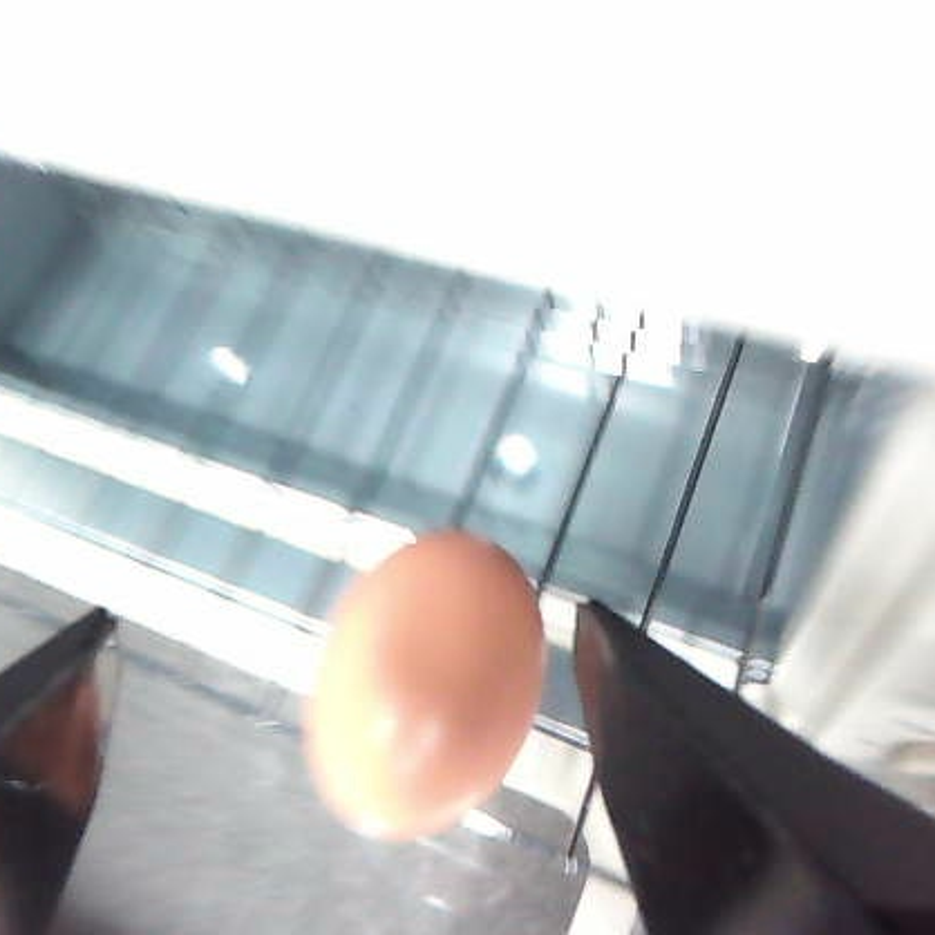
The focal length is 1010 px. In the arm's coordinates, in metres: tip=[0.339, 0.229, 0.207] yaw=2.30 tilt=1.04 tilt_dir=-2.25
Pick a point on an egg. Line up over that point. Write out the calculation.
Egg: pixel (428, 678)
Spot straight below the gripper: (458, 810)
Gap right in the picture ≈ -0.003 m
Gap up in the picture ≈ 0.021 m
Picture right, in the arm's axes = (cos(yaw), sin(yaw)) = (cos(2.30), sin(2.30)) = (-0.666, 0.746)
Picture up, in the arm's axes = (-sin(yaw), cos(yaw)) = (-0.746, -0.666)
Move = gap right * picture right + gap up * picture up = -0.003 * (-0.666, 0.746) + 0.021 * (-0.746, -0.666) = (-0.014, -0.016) m
Target = tip + move = (0.339, 0.229) + (-0.014, -0.016) = (0.325, 0.213) m
Distance to move = sqrt((-0.014)^2 + (-0.016)^2) = 0.021 m
Already lined up (within 0.02 m)? 0.021 >= 0.02, so no
